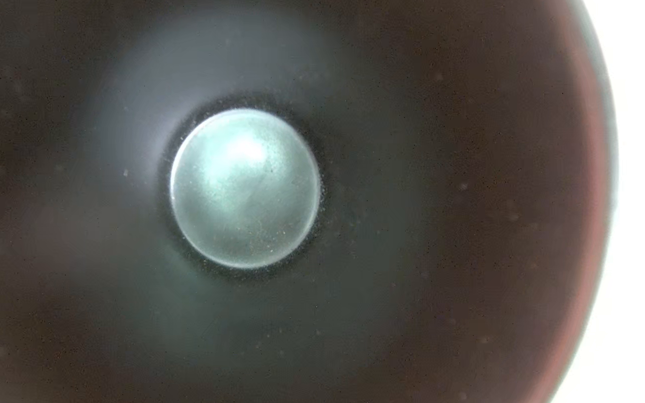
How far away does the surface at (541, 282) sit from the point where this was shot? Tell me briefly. Close to 6.7 cm.
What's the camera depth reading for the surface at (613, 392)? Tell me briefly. Close to 18.3 cm.
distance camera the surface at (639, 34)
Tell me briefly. Maybe 18.7 cm.
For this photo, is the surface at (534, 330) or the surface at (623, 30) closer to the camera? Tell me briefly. The closer one is the surface at (534, 330).
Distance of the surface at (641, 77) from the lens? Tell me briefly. Roughly 18.8 cm from the viewpoint.
